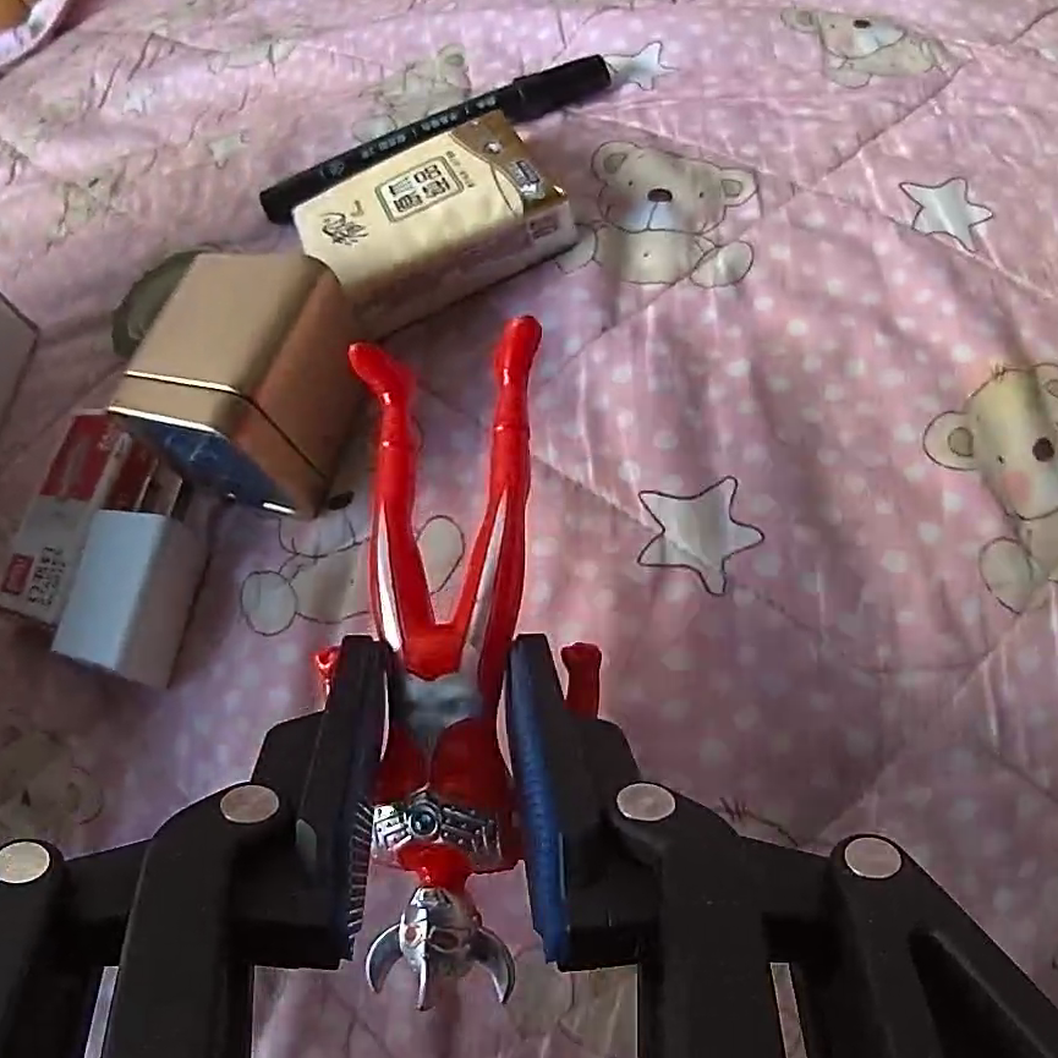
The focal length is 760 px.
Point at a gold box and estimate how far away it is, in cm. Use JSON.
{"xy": [245, 389], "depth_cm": 16.3}
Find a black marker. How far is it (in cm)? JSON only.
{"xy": [530, 97], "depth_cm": 24.1}
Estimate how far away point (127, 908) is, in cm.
6.6
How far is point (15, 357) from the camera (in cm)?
27.5
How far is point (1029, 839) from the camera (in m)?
0.099
